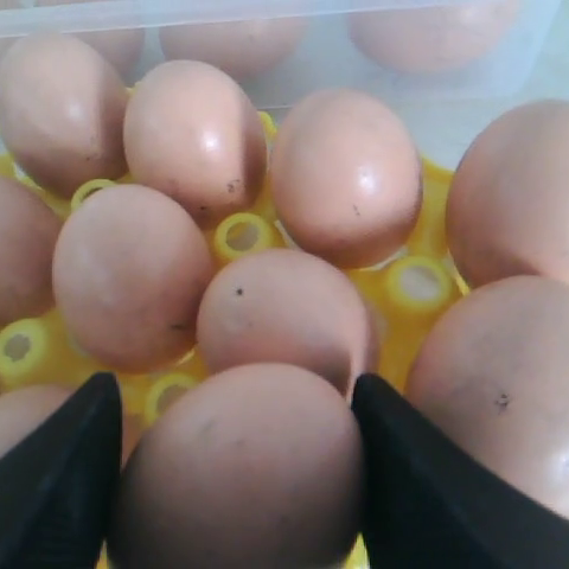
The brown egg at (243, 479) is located 4 cm from the end effector's fingertips.
